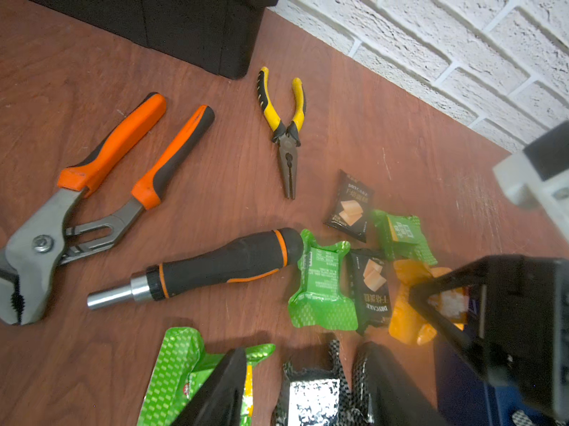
distance from camera to the black cookie packet at (x=348, y=219)? Reply in plain English.
Estimated at 10.5 inches.
distance from camera to the screwdriver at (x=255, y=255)? Reply in plain English.
Estimated at 7.5 inches.
distance from camera to the green packet at (x=317, y=305)? Reply in plain English.
Estimated at 8.3 inches.
The gripper needs to line up with the green packet at (x=317, y=305); what side-to-side move does that take? Reply in plain English.
It comes to 0.3 inches right.
From the wrist camera view, is the black cookie packet at (x=348, y=219) on the gripper's left side?
no
Relative to my gripper, is the screwdriver on the left or the right? Reply in plain English.
Left for the screwdriver.
